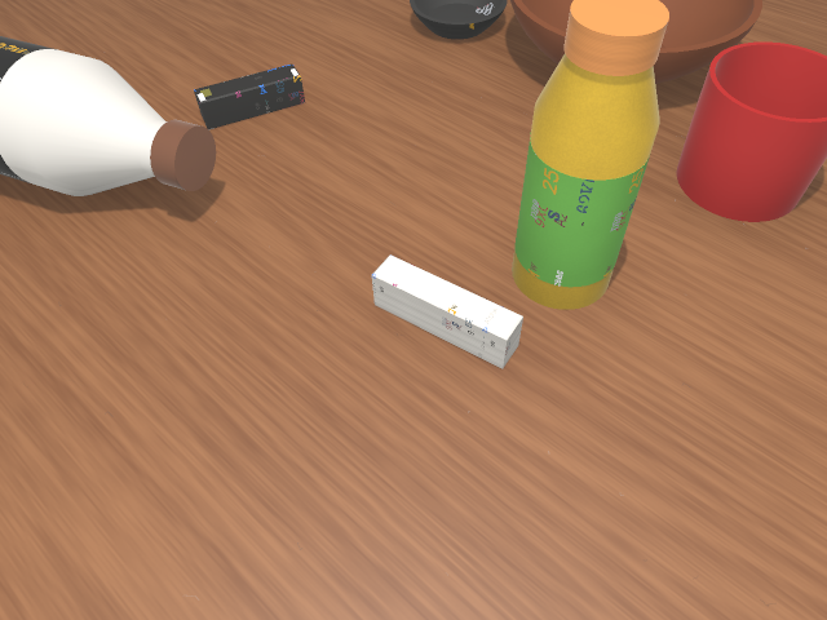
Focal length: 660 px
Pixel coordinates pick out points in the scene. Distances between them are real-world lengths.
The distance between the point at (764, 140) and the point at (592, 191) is 10 cm.
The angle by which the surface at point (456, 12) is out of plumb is 90°.
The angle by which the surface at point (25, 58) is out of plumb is 88°.
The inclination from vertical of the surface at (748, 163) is 2°.
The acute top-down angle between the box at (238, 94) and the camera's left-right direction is 25°.
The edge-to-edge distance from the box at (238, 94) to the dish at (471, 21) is 9 cm.
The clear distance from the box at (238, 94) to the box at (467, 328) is 15 cm.
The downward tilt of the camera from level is 51°.
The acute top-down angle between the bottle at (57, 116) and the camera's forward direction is 66°.
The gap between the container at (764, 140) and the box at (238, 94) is 21 cm.
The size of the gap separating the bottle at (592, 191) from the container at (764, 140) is 6 cm.
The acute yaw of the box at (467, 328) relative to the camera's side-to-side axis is 33°.
